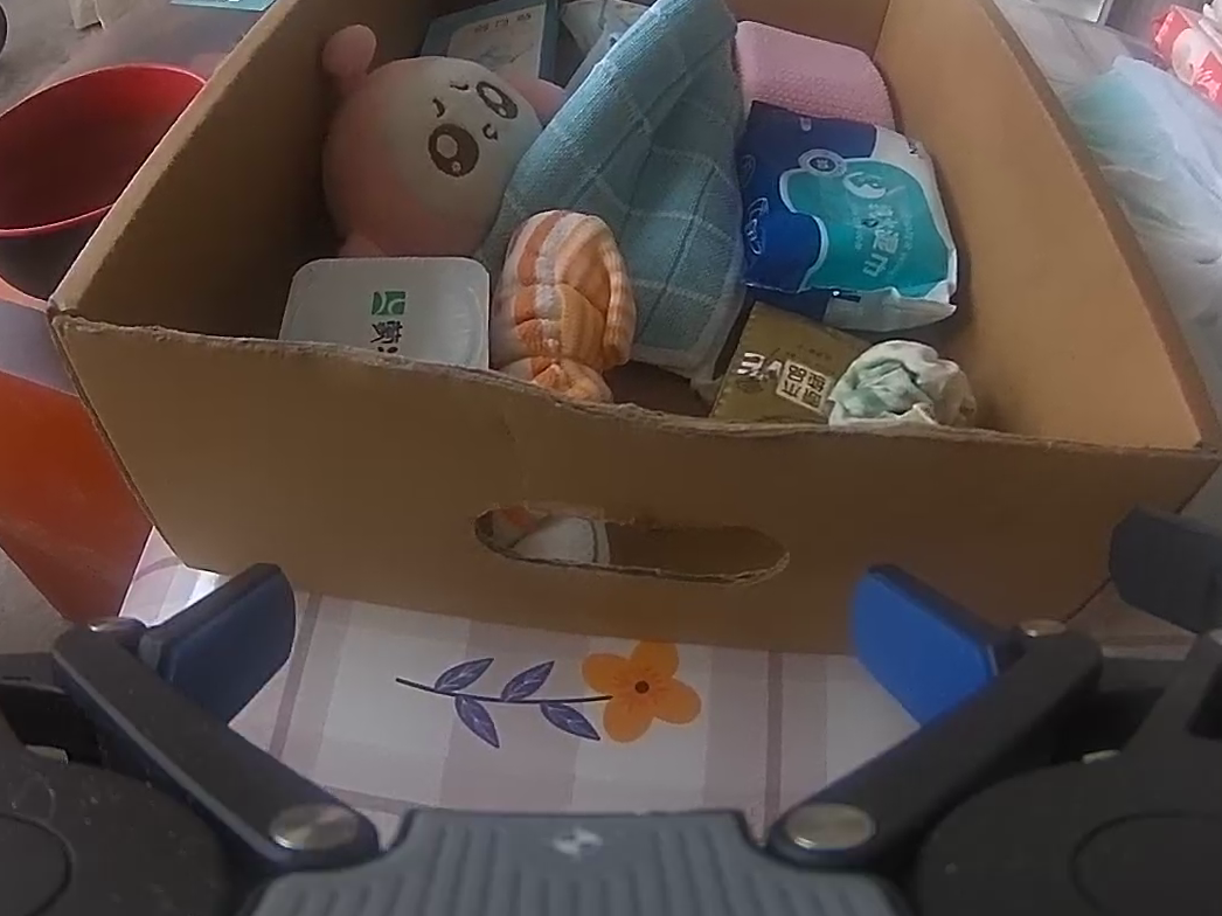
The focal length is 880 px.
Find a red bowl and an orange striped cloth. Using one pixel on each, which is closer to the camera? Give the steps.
Red bowl: pixel (64, 158), depth ≈ 43.6 cm
Orange striped cloth: pixel (567, 304), depth ≈ 26.9 cm
Comparison: 26.9 < 43.6
Closer: orange striped cloth
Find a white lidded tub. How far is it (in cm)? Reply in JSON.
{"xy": [391, 304], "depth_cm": 26.0}
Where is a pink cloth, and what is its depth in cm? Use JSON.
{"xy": [812, 76], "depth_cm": 43.8}
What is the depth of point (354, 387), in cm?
17.8
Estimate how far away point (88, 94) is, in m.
0.434
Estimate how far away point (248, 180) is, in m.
0.265
